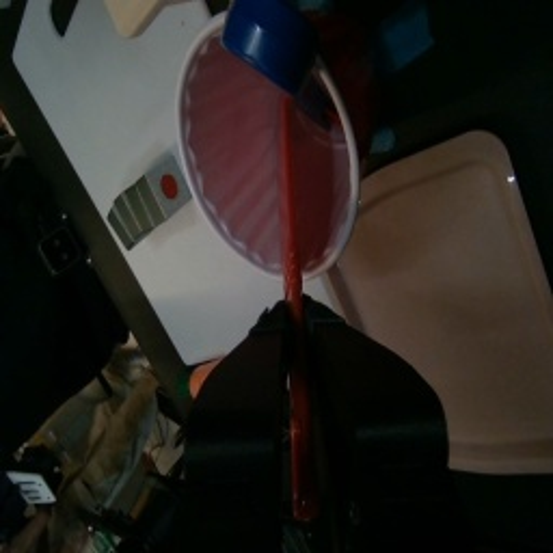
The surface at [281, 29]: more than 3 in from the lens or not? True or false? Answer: true
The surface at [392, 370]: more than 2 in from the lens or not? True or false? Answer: true
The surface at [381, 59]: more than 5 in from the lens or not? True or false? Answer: true
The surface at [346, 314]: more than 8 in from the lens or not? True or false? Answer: true
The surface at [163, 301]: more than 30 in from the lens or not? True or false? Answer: false
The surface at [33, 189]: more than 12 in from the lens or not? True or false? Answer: true
